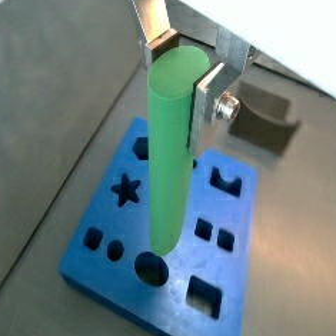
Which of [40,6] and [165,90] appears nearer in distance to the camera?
[165,90]

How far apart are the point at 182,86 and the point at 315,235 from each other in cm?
39.1

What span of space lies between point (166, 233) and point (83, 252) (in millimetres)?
142

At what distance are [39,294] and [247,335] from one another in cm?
29.4

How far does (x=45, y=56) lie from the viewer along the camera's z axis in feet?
1.235

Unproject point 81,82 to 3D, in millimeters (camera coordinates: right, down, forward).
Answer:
(-168, -124, 428)

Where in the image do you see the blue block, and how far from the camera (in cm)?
(104,219), 31.4 cm

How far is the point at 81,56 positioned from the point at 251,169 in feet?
1.166

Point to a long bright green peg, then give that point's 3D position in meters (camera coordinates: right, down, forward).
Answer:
[170,169], at (0.002, 0.001, 0.153)

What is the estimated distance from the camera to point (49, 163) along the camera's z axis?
0.367m

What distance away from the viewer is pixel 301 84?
23.78 inches

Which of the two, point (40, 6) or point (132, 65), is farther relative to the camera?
point (132, 65)

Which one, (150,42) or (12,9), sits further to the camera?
(12,9)

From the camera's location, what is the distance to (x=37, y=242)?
34.0cm

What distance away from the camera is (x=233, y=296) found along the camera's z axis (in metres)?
0.284

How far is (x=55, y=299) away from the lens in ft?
1.006

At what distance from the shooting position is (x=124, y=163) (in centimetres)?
36.3

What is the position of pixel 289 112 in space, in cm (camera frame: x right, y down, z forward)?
(29.7, -10.3, 54.6)

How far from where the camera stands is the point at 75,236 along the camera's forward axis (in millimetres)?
299
